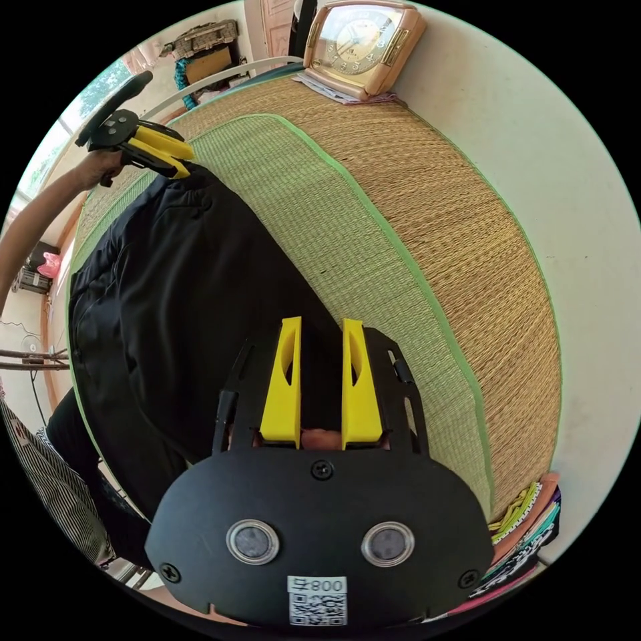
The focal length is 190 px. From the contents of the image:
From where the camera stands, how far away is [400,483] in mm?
40

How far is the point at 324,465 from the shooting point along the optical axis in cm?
4.6

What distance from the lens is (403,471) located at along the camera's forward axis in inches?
1.67

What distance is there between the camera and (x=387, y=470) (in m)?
0.043

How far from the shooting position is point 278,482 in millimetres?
41

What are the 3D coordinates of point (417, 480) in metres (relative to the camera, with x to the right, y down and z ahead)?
(0.028, 0.045, 0.040)

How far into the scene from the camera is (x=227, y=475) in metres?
0.040

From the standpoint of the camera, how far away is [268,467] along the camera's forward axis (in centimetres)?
4.4

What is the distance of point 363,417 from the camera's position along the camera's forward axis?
0.214 ft

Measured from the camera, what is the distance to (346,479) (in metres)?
0.042
